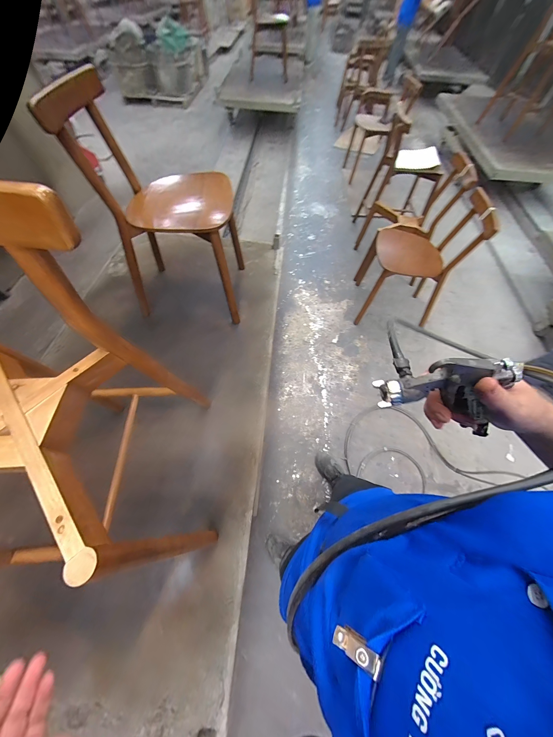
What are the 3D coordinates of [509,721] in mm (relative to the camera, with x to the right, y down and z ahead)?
(116, 176, 122)

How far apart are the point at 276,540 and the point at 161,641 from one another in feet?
1.828

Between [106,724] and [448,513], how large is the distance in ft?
3.508

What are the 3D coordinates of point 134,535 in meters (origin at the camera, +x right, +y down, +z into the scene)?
(-0.432, 0.509, 0.744)

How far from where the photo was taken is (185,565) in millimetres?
809

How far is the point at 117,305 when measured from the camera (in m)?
1.488

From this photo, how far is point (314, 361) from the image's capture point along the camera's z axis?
5.695ft

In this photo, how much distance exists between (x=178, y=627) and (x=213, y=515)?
0.300m

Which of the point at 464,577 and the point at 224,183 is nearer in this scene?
the point at 464,577

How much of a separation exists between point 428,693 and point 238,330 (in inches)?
47.38

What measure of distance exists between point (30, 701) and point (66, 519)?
0.166 metres

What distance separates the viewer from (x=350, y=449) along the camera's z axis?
1432 millimetres

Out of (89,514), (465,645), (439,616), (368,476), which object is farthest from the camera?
(368,476)

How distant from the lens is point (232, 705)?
36.81 inches

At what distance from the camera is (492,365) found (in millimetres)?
235

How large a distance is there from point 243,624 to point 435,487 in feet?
3.787

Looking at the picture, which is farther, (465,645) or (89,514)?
(89,514)

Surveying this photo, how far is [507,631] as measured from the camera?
144 millimetres

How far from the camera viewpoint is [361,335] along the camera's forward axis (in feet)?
6.117

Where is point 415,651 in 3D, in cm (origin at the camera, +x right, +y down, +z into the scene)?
(9.6, 19.5, 16.9)

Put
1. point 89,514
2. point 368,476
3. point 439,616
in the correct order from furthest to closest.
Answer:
point 368,476, point 89,514, point 439,616

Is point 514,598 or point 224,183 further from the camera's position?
point 224,183

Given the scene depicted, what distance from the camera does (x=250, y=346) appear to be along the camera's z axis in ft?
4.007
